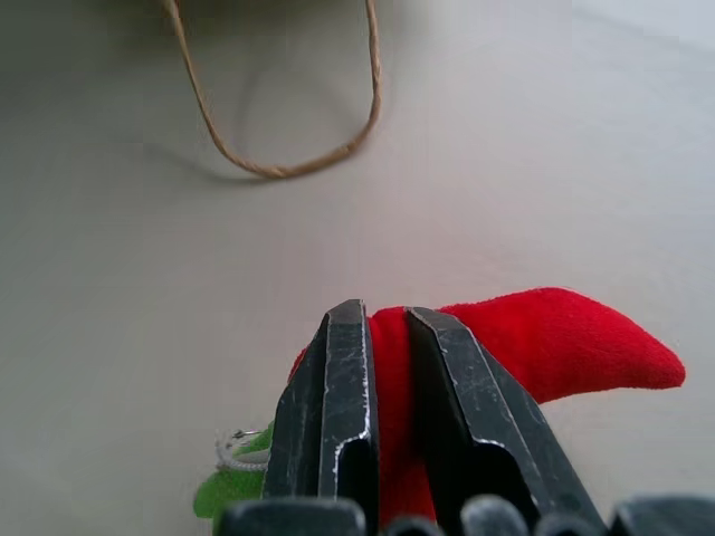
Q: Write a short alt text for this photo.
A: A dark robotic gripper holds a soft red and green object above a pale surface, with a loop of brown cord nearby.
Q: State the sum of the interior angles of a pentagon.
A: The interior angles of a pentagon add up to 540 degrees.
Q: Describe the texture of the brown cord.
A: Twisted and rope-like
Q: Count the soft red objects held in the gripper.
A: There is one soft red object in the gripper.
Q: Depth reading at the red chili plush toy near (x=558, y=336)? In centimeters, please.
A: about 8.9 centimeters
